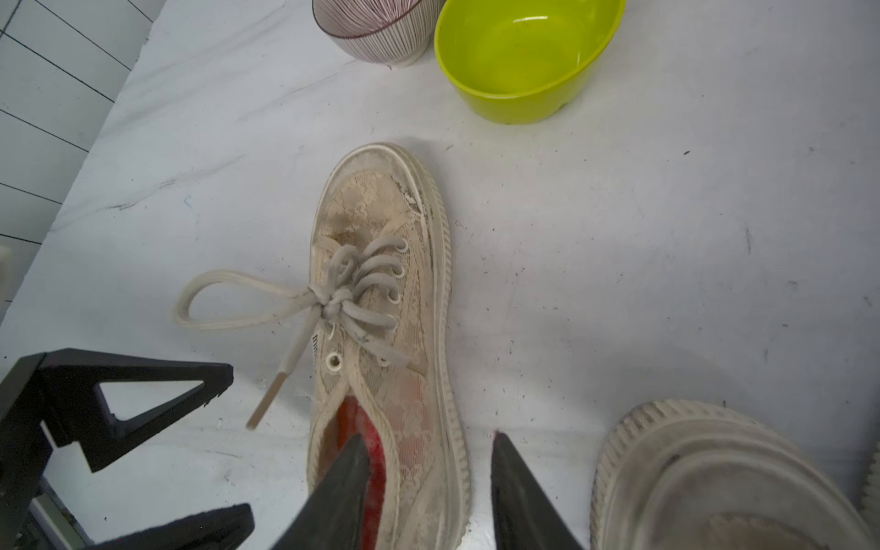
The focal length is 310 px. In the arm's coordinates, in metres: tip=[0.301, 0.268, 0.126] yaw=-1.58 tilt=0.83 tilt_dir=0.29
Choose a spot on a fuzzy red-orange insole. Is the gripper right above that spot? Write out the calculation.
Fuzzy red-orange insole: at (353, 417)
Going straight down, the gripper lands at: (482, 417)
Offset right in the image: about -0.062 m
Offset up in the image: about 0.001 m
Image right, in the arm's axes = (cos(yaw), sin(yaw)) = (cos(-1.58), sin(-1.58)) = (-0.009, -1.000)
Image up, in the arm's axes = (-sin(yaw), cos(yaw)) = (1.000, -0.009)
Move = offset right * image right + offset up * image up = -0.062 * (-0.009, -1.000) + 0.001 * (1.000, -0.009) = (0.002, 0.062) m
New position = tip + move = (0.301, 0.268) + (0.002, 0.062) = (0.303, 0.330) m
Distance to move = sqrt(0.002^2 + 0.062^2) = 0.062 m
Lined up (within 0.02 m)? 0.062 >= 0.02, so no
